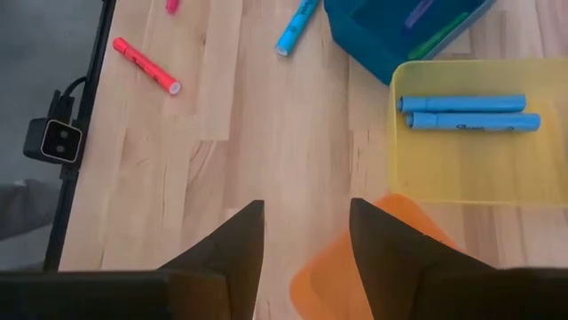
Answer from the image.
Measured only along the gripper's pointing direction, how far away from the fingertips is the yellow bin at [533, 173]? 165 millimeters forward.
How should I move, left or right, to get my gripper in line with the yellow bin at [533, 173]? Right, that's it.
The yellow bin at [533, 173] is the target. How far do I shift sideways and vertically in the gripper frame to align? The gripper should go 239 millimeters right and 54 millimeters down.
